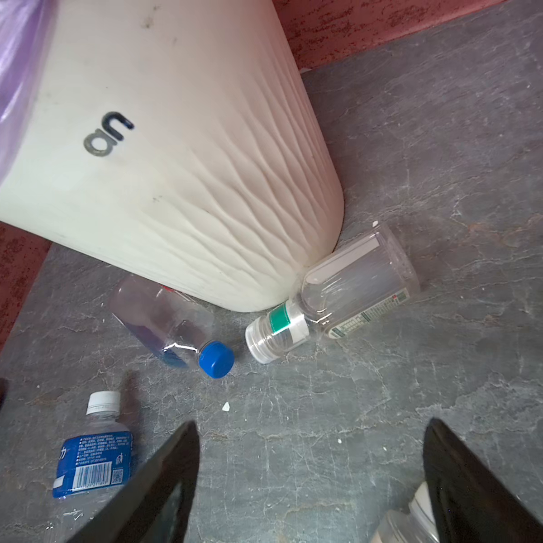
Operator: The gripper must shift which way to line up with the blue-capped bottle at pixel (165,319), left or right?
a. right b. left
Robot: b. left
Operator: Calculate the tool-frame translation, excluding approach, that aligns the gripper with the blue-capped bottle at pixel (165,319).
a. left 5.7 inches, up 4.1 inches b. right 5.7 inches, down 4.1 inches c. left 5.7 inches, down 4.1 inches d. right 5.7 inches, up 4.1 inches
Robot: c. left 5.7 inches, down 4.1 inches
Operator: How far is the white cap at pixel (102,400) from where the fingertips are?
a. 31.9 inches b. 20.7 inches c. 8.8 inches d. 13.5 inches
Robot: d. 13.5 inches
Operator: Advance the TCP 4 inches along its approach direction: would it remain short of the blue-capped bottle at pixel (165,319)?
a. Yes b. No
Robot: a. Yes
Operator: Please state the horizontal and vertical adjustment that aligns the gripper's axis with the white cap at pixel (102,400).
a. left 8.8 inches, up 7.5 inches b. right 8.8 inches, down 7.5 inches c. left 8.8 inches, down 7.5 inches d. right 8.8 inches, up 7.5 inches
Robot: c. left 8.8 inches, down 7.5 inches
